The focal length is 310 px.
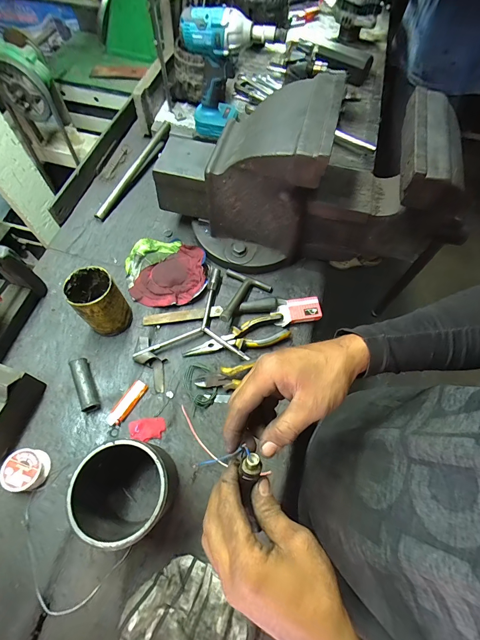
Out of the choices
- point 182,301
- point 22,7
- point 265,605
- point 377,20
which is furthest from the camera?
point 22,7

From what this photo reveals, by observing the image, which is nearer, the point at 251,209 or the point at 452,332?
the point at 452,332

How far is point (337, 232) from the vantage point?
57.5 centimetres

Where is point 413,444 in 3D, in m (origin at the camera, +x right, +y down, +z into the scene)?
(0.153, 0.110, 0.271)

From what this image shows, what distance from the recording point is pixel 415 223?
516mm

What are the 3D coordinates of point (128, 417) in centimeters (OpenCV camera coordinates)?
(-18.5, 16.2, 50.8)

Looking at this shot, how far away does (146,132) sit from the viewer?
32.26 inches

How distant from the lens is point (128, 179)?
745 mm

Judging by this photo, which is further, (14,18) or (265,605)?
(14,18)

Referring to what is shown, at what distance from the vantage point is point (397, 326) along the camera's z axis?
0.306 m

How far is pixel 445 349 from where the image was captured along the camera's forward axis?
313 mm

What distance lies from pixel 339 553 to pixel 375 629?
6.4 centimetres

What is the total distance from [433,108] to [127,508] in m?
0.722

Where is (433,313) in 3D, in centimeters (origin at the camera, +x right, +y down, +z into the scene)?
(20.0, -0.7, 31.6)

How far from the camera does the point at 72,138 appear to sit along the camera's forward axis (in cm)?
87.4

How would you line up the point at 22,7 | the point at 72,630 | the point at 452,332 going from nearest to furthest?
1. the point at 452,332
2. the point at 72,630
3. the point at 22,7

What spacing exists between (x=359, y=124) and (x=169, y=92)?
0.517 m

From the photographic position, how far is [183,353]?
563 mm

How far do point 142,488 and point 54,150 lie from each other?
2.947 ft

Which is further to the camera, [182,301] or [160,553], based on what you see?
[182,301]

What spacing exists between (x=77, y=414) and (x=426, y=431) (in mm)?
497

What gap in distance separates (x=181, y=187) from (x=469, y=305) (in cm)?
49.3

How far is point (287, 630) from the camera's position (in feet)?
0.738
